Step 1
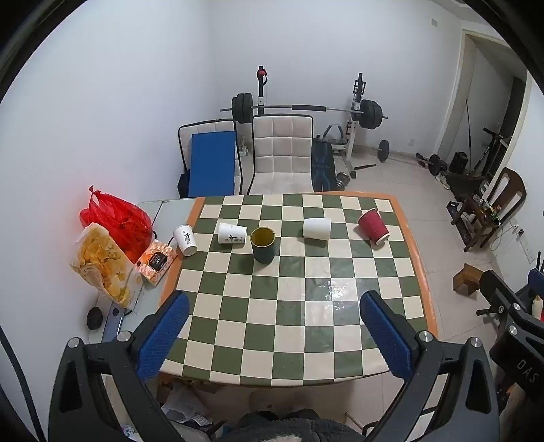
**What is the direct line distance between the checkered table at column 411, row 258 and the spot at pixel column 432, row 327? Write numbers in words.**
twenty-six centimetres

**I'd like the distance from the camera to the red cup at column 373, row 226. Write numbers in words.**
sixty-four centimetres

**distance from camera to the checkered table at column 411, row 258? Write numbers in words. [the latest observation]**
sixty-two centimetres

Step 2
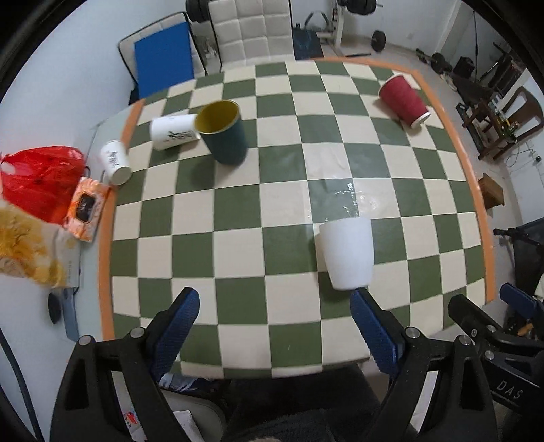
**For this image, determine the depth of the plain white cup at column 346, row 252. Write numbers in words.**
twenty-four centimetres

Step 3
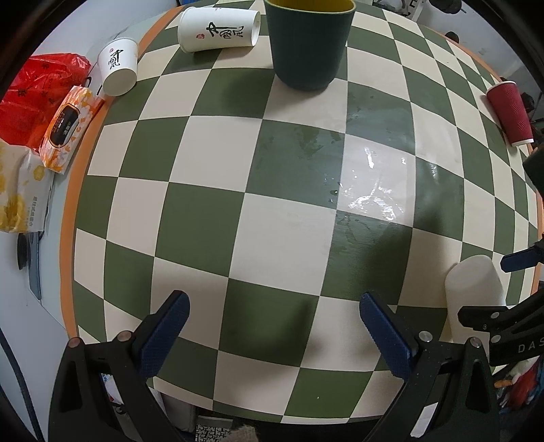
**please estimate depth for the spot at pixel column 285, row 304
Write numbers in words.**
seventeen centimetres

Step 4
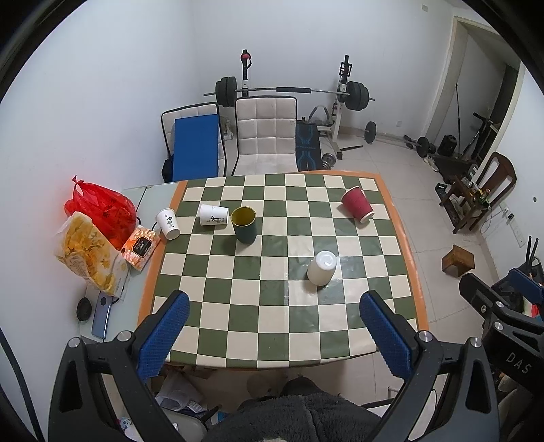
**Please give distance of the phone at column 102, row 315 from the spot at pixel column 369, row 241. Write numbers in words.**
ninety-one centimetres

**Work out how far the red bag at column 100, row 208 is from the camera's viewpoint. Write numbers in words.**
fifty centimetres

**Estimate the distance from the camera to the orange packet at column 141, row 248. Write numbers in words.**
fifty-five centimetres

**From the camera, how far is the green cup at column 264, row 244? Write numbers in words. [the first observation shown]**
sixty-one centimetres

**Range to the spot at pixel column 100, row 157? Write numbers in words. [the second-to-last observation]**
nineteen centimetres

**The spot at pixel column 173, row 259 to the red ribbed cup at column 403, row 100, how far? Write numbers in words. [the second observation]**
fifty-three centimetres

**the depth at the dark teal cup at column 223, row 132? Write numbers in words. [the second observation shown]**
twenty-five centimetres

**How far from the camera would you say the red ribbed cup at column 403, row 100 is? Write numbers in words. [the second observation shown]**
thirty centimetres

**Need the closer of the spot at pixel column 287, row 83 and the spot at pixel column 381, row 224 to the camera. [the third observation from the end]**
the spot at pixel column 381, row 224

